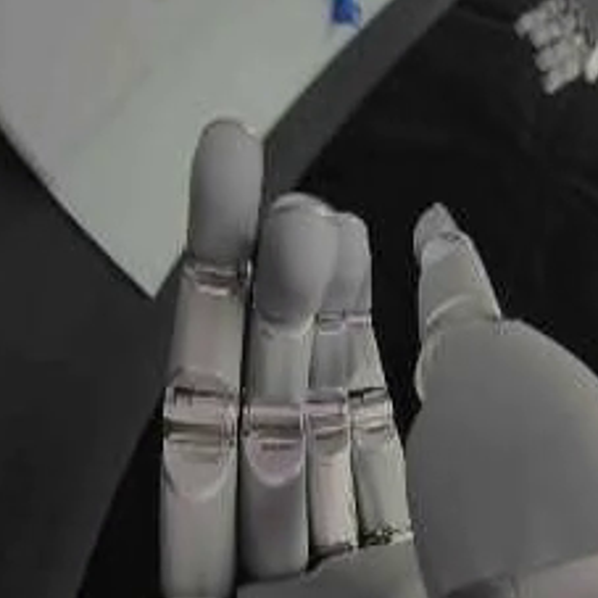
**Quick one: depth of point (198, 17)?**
Estimated at 17.7 cm.

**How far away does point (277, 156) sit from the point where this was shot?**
It's roughly 34.0 cm from the lens.

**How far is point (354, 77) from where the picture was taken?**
37.7 cm or so.

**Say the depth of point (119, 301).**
Roughly 24.8 cm.

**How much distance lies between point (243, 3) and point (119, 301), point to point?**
My estimate is 17.4 cm.

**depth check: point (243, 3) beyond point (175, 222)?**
No

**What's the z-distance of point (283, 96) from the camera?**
Depth: 28.0 cm.

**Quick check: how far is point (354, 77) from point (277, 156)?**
12.5 cm or so.

